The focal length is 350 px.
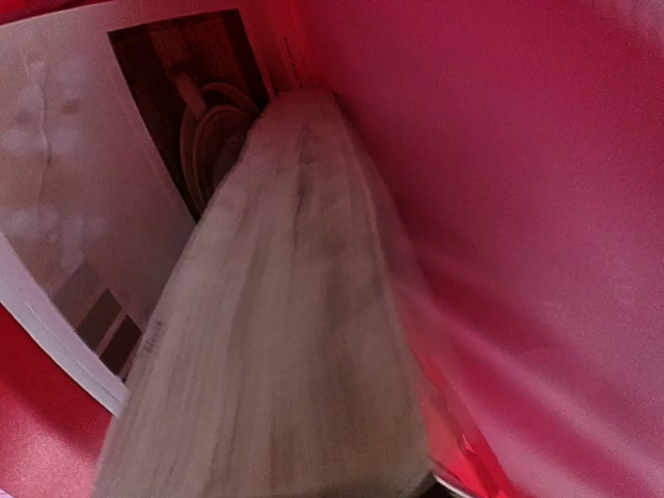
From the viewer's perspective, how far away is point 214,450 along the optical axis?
5.4 centimetres
